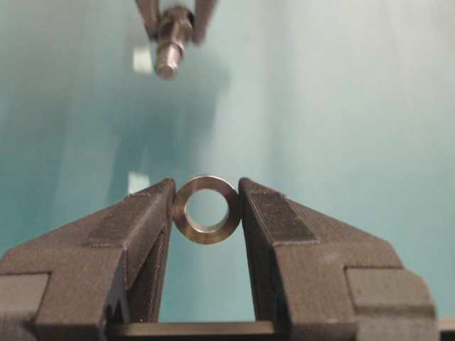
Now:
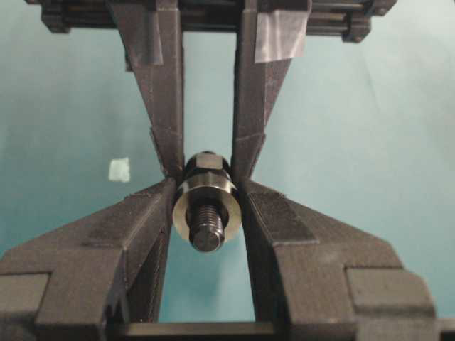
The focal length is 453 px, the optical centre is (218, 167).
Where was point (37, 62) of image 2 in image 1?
out of view
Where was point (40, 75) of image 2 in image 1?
out of view
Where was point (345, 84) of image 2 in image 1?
out of view
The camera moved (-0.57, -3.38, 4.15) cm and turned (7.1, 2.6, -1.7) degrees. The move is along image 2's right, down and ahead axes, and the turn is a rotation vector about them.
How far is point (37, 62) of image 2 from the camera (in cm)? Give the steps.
Match in image 1: out of view, so can't triangulate
Depth by eye ≈ 28.4 cm
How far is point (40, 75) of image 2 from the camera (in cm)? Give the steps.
Match in image 1: out of view, so can't triangulate
Depth by eye ≈ 27.9 cm
